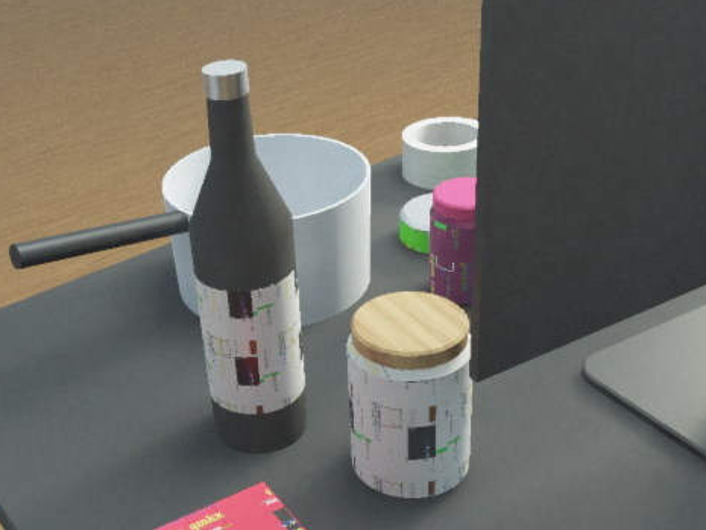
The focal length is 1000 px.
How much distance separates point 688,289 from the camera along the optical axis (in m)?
0.746

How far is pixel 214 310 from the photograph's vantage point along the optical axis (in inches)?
28.33

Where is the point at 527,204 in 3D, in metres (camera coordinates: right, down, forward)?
(0.103, -0.036, 0.617)

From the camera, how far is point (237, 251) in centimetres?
68.8

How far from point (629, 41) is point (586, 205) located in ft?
0.332

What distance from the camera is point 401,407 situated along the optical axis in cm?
68.5

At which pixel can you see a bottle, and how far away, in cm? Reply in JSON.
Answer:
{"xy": [246, 280], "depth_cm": 70.0}

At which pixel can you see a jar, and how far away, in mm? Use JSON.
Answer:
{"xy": [410, 394], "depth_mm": 679}

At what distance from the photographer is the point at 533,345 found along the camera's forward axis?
676 millimetres

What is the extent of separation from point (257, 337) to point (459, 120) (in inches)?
23.04

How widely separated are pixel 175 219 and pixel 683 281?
42.2cm

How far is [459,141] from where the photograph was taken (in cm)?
123.7

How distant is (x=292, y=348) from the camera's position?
751mm

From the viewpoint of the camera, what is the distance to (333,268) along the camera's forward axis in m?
0.925

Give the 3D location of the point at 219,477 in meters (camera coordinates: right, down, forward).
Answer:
(-0.102, 0.163, 0.756)
